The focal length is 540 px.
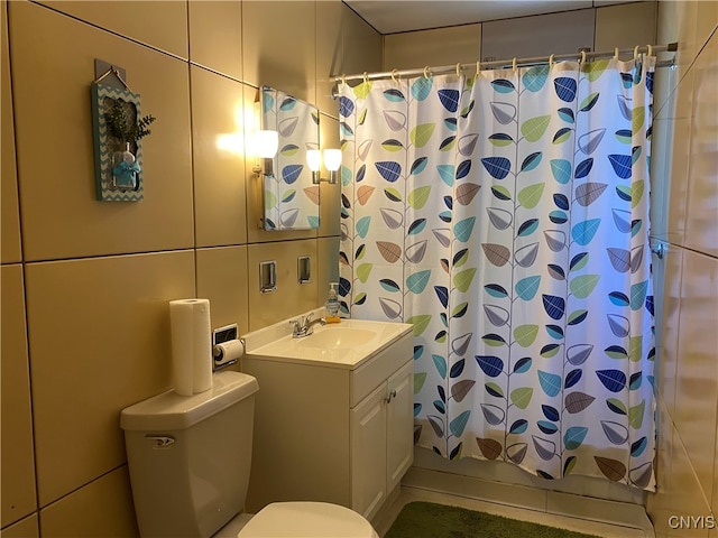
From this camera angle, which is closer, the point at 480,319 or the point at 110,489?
the point at 110,489

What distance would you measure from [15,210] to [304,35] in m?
1.56

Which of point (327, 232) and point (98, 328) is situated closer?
point (98, 328)

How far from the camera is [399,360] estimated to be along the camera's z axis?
236cm

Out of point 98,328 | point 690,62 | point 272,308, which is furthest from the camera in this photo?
point 272,308

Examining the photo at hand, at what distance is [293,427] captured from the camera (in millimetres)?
1965

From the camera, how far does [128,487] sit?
1.52 meters

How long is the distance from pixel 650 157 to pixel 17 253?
2246mm

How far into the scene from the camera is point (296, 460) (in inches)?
77.4

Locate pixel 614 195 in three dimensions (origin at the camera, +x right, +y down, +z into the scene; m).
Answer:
(1.06, -0.31, 2.24)

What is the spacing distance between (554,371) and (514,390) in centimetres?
20

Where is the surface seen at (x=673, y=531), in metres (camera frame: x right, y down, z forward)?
(1.02, 0.86, 1.75)

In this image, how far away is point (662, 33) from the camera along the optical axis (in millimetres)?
2369

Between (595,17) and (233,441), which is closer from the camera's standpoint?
(233,441)

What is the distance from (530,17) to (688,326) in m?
1.95

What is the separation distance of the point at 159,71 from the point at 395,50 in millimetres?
1863

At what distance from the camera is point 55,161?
4.16 feet

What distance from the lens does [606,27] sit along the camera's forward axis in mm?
2689

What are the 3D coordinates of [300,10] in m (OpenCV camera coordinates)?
(-0.25, -1.10, 2.30)

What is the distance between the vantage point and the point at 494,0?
263 cm

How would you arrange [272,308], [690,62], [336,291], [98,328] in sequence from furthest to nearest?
[336,291] → [272,308] → [690,62] → [98,328]

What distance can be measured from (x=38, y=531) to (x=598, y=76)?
7.98 feet

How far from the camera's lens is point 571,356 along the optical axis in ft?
7.75
